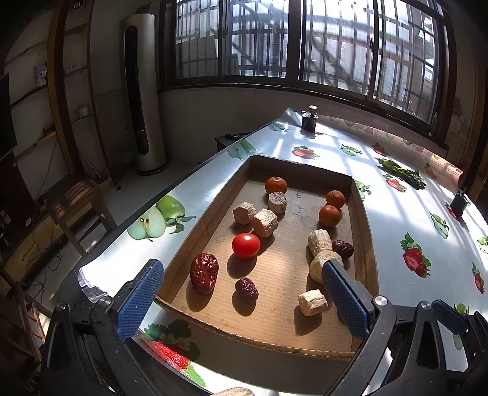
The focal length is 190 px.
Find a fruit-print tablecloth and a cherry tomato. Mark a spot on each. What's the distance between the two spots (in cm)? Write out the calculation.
Fruit-print tablecloth: at (396, 213), depth ≈ 28.1 cm
Cherry tomato: at (246, 245), depth ≈ 19.8 cm
Offset in the image plane ≈ 30.3 cm
Depth offset = 28.1 - 19.8 = 8.3 cm
Distance = √(offset in the image plane² + depth offset²) = √(30.3² + 8.3²) = 31.4 cm
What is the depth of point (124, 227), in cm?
22.3
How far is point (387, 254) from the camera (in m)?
0.212
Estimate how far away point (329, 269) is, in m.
0.095
